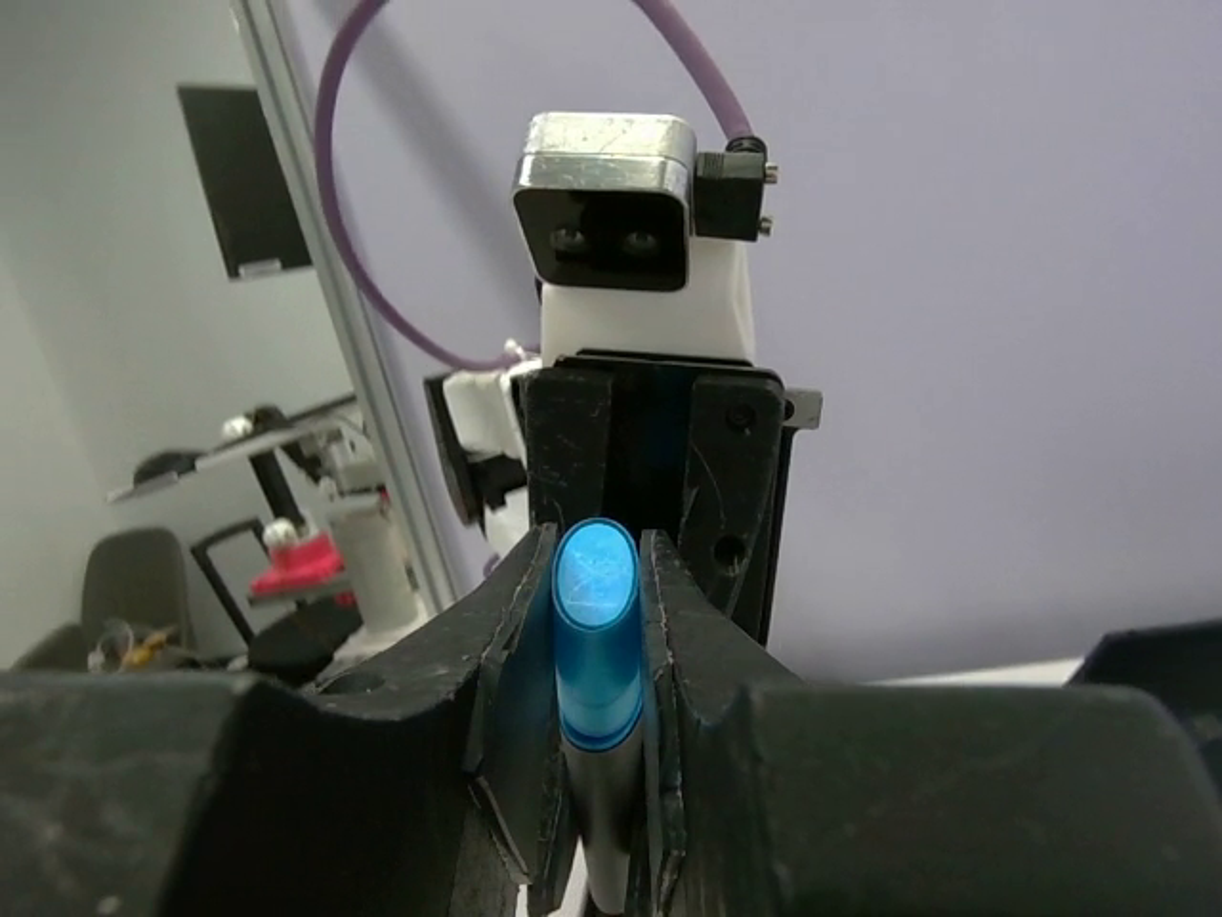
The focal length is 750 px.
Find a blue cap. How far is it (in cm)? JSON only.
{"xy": [596, 635], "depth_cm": 11.9}
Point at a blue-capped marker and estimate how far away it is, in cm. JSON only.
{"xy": [596, 593], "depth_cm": 12.3}
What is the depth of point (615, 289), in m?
0.196
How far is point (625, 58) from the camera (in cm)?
64.1
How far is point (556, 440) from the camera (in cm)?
18.7
